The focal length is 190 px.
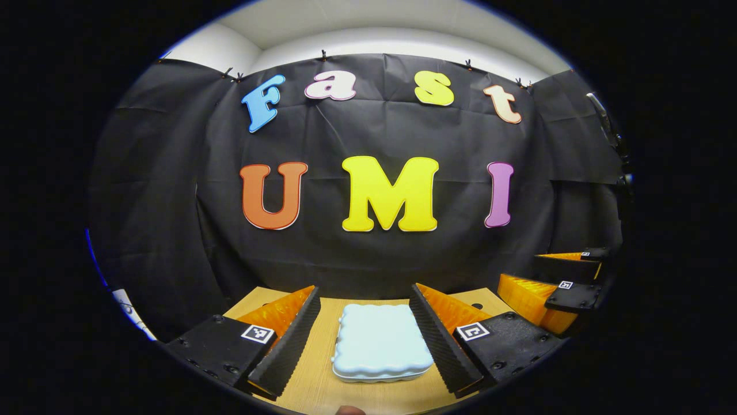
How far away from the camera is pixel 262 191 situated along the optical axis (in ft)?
2.07

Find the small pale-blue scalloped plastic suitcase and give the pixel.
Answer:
[381, 341]

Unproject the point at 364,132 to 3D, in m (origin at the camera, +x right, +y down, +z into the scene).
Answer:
(-0.008, -0.319, 0.603)

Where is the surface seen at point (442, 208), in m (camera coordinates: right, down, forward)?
(0.266, -0.012, 0.613)

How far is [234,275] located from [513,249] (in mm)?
1318

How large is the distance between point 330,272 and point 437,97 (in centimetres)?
90.1

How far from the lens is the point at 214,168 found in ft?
1.95

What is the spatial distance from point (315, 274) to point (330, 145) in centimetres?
54.3

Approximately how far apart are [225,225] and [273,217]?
0.850 ft

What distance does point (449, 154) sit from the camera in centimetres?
60.3

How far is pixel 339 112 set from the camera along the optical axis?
60.1 cm

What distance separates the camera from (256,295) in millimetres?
628

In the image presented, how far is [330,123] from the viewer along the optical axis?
0.61 meters

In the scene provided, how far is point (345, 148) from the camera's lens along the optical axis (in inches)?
23.99

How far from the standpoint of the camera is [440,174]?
23.86 inches
